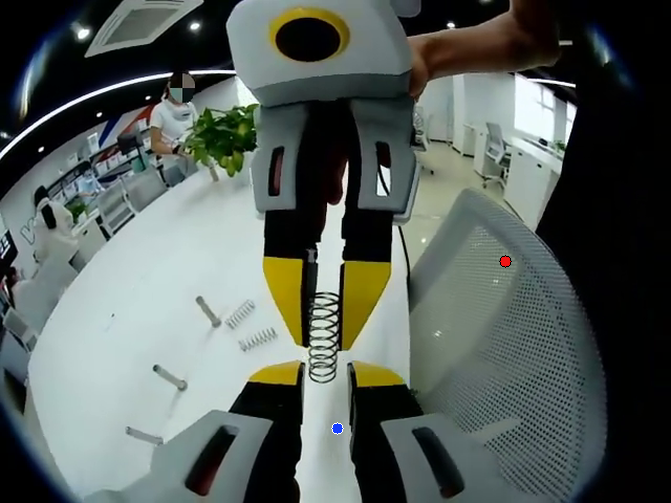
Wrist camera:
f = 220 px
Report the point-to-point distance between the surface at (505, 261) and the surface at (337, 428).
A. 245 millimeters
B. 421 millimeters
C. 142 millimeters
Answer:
A
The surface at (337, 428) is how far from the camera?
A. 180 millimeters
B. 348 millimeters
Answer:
A
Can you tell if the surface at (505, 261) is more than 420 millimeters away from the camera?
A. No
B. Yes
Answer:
A
